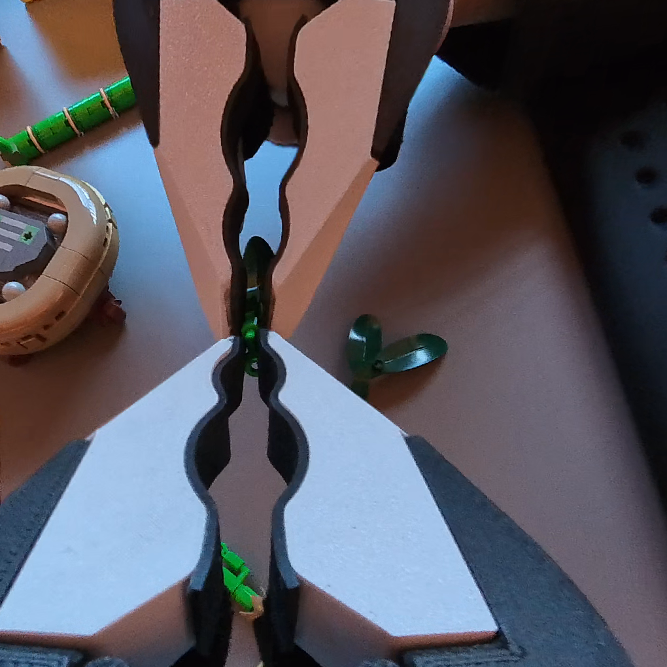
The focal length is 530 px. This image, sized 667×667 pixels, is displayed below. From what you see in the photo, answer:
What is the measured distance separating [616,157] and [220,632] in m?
0.272

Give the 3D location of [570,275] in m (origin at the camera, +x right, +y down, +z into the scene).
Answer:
(0.105, -0.023, 0.268)

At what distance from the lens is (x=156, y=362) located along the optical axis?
0.263 meters

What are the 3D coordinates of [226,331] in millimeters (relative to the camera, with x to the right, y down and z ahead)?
(-33, 1, 152)

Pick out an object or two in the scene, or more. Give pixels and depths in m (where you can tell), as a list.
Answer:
- small green leaf sprig [251,337]
- desk [469,276]: 0.273 m

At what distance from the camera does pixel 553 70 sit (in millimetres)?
288

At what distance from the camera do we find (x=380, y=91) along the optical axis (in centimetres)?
15.3

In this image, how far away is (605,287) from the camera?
253mm

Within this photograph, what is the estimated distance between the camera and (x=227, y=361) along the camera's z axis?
0.382ft

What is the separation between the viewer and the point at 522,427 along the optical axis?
0.779ft

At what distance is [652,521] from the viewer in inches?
8.59

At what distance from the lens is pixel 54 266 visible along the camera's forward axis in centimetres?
22.9
